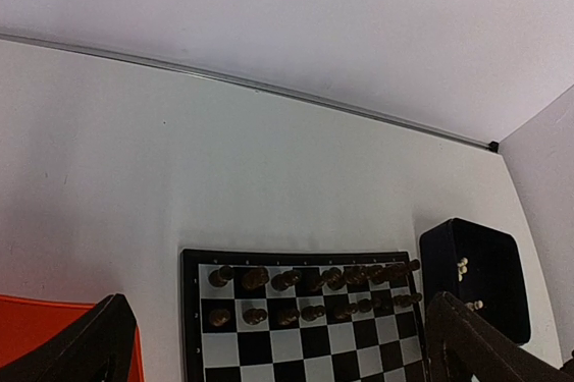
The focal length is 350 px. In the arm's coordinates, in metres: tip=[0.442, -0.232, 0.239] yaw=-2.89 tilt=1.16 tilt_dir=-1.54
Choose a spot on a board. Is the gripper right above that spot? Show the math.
Board: at (371, 351)
Where the gripper would land: (159, 348)
Offset right in the image ≈ 0.215 m
Offset up in the image ≈ 0.005 m
Image right, in the arm's axes = (cos(yaw), sin(yaw)) = (cos(-2.89), sin(-2.89)) = (-0.969, -0.249)
Image up, in the arm's axes = (-sin(yaw), cos(yaw)) = (0.249, -0.969)
Move = offset right × image right + offset up × image up = 0.215 × (-0.969, -0.249) + 0.005 × (0.249, -0.969) = (-0.207, -0.058) m
Goal = tip + move = (0.442, -0.232) + (-0.207, -0.058) = (0.235, -0.290) m
Distance to move = √((-0.207)² + (-0.058)²) = 0.215 m
Lined up (within 0.02 m)? 0.215 ≥ 0.02, so no
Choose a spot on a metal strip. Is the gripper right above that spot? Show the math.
Metal strip: at (71, 48)
Where the gripper would land: (159, 348)
Offset right in the image ≈ -0.189 m
Offset up in the image ≈ 0.322 m
Image right, in the arm's axes = (cos(yaw), sin(yaw)) = (cos(-2.89), sin(-2.89)) = (-0.969, -0.249)
Image up, in the arm's axes = (-sin(yaw), cos(yaw)) = (0.249, -0.969)
Move = offset right × image right + offset up × image up = -0.189 × (-0.969, -0.249) + 0.322 × (0.249, -0.969) = (0.263, -0.265) m
Goal = tip + move = (0.442, -0.232) + (0.263, -0.265) = (0.705, -0.497) m
Distance to move = √(0.263² + (-0.265)²) = 0.373 m
Lined up (within 0.02 m)? 0.373 ≥ 0.02, so no
